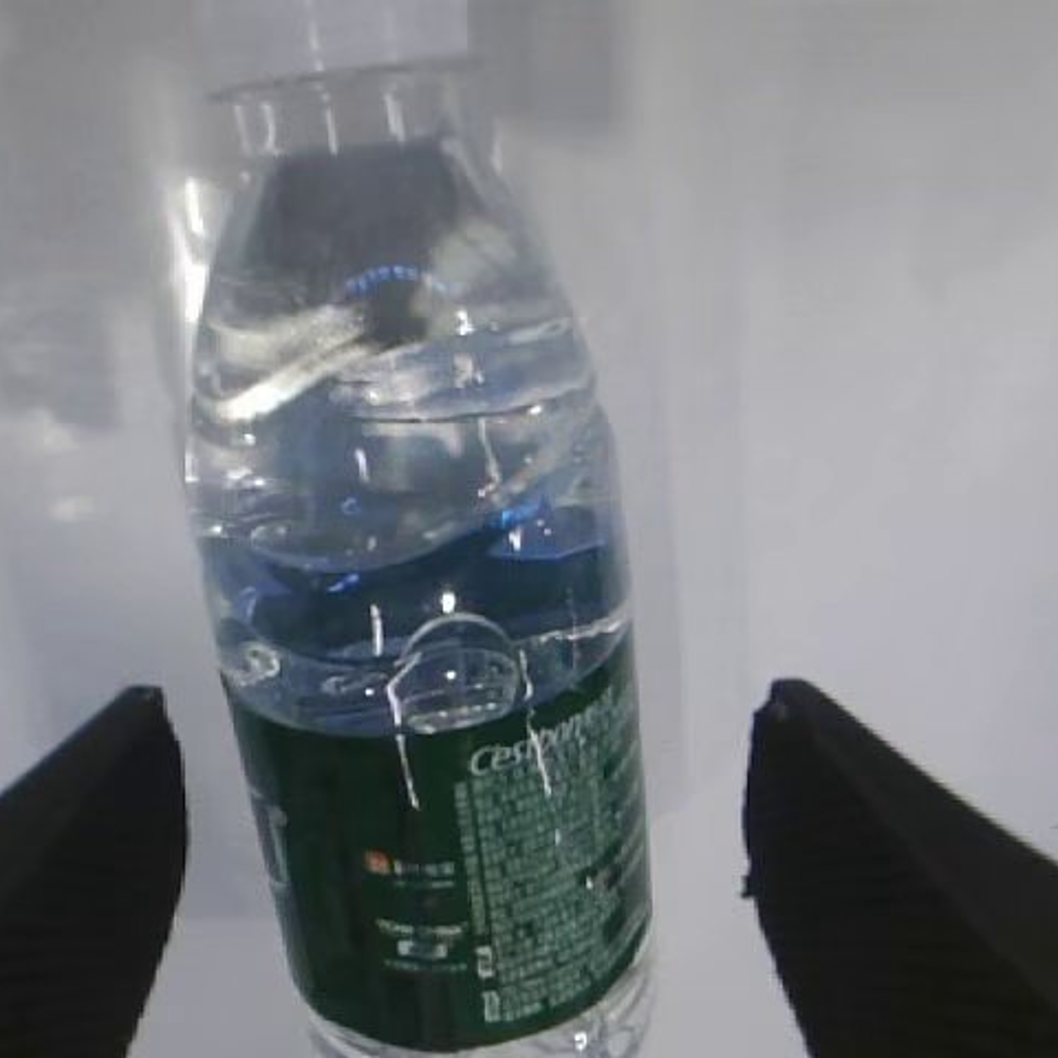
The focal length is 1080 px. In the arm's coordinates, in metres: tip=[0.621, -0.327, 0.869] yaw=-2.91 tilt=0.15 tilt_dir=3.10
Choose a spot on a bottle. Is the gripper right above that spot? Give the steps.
Bottle: pixel (406, 494)
Where the gripper would land: (443, 641)
Gap right in the image ≈ -0.004 m
Gap up in the image ≈ 0.017 m
Image right, in the arm's axes = (cos(yaw), sin(yaw)) = (cos(-2.91), sin(-2.91)) = (-0.973, -0.230)
Image up, in the arm's axes = (-sin(yaw), cos(yaw)) = (0.230, -0.973)
Move = gap right × image right + gap up × image up = -0.004 × (-0.973, -0.230) + 0.017 × (0.230, -0.973) = (0.008, -0.016) m
Target = tip + move = (0.621, -0.327) + (0.008, -0.016) = (0.629, -0.343) m
Length of the move = √(0.008² + (-0.016)²) = 0.018 m
Lined up (within 0.02 m)? 0.018 < 0.02, so yes
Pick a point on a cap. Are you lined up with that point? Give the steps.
Cap: pixel (258, 42)
Where the gripper would land: (443, 641)
Gap right in the image ≈ -0.018 m
Gap up in the image ≈ 0.064 m
Image right, in the arm's axes = (cos(yaw), sin(yaw)) = (cos(-2.91), sin(-2.91)) = (-0.973, -0.230)
Image up, in the arm's axes = (-sin(yaw), cos(yaw)) = (0.230, -0.973)
Move = gap right × image right + gap up × image up = -0.018 × (-0.973, -0.230) + 0.064 × (0.230, -0.973) = (0.032, -0.058) m
Target = tip + move = (0.621, -0.327) + (0.032, -0.058) = (0.653, -0.385) m
Length of the move = √(0.032² + (-0.058)²) = 0.066 m
Lined up (within 0.02 m)? 0.066 ≥ 0.02, so no
